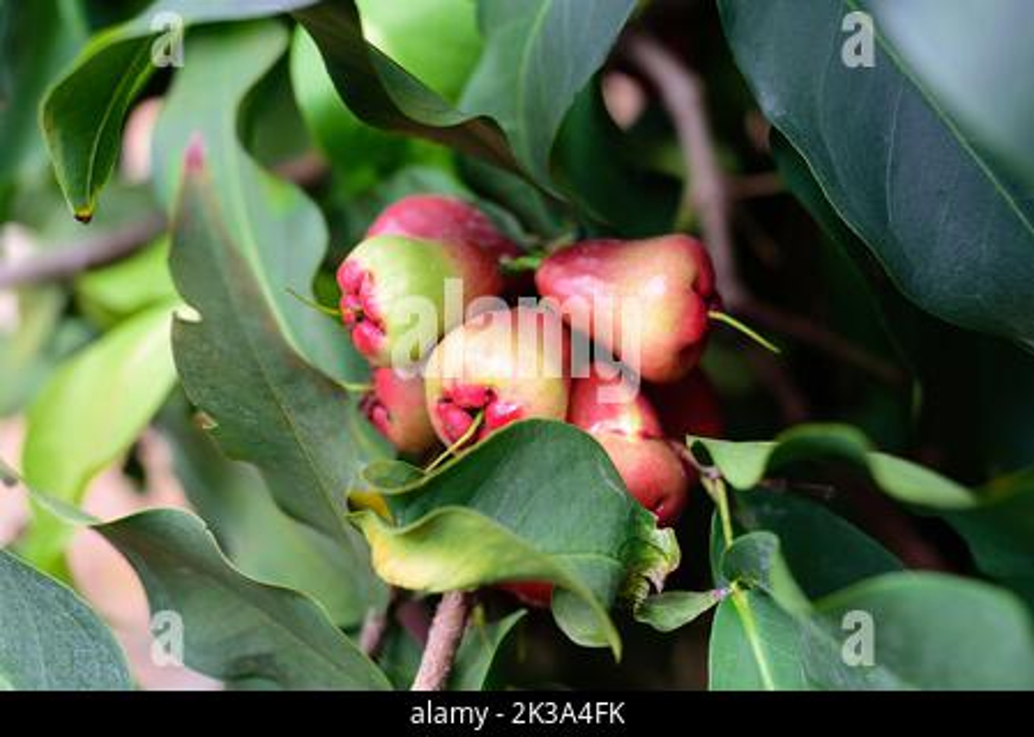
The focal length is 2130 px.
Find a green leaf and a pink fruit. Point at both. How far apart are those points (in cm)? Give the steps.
Green leaf: at (263, 376), depth ≈ 58.8 cm
Pink fruit: at (639, 298), depth ≈ 56.5 cm
Difference in the image plane ≈ 10.5 cm
Depth difference = 58.8 - 56.5 = 2.3 cm
Straight-line distance = sqrt(difference in the image plane^2 + depth difference^2) = sqrt(10.5^2 + 2.3^2) = 10.7 cm
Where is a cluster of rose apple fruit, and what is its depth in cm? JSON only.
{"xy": [517, 348], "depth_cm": 55.6}
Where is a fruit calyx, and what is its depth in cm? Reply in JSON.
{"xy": [360, 307], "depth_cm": 57.7}
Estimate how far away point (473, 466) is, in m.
0.535
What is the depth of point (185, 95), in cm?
72.6
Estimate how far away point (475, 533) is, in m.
0.505
